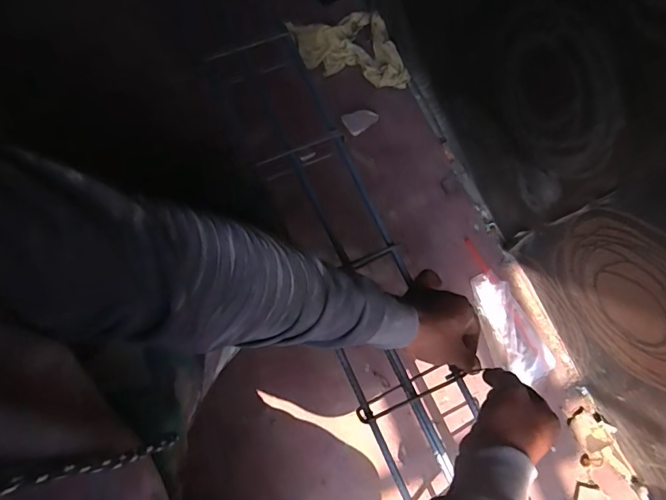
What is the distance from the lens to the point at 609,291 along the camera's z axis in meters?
0.554

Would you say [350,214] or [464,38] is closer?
[464,38]

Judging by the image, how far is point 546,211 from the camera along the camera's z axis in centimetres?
60.7

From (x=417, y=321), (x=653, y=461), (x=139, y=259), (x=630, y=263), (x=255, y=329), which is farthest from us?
(x=653, y=461)

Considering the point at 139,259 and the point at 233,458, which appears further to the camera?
the point at 233,458

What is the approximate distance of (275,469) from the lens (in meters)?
0.688

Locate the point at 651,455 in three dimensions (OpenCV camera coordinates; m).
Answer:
(0.466, 0.300, 0.621)

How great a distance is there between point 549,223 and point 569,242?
3.9 cm

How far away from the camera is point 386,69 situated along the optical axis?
32.25 inches

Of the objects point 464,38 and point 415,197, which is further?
point 415,197

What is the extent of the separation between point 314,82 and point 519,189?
0.442 metres

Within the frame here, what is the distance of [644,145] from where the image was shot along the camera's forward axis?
41.2cm

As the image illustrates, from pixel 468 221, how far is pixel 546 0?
37.8cm

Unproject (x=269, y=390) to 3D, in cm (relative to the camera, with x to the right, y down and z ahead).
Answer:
(-10.6, 23.4, 70.7)

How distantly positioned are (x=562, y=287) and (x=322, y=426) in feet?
1.442

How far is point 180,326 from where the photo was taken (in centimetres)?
31.8

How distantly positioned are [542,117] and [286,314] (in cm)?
42.0

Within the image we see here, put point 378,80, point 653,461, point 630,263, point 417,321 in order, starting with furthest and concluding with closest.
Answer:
point 378,80, point 653,461, point 630,263, point 417,321

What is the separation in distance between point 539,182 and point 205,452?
652mm

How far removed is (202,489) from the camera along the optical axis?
0.667 meters

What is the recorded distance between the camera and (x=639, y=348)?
549mm

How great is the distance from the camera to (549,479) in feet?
2.293

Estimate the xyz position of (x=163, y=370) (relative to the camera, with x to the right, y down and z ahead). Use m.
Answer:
(-0.154, 0.109, 0.384)
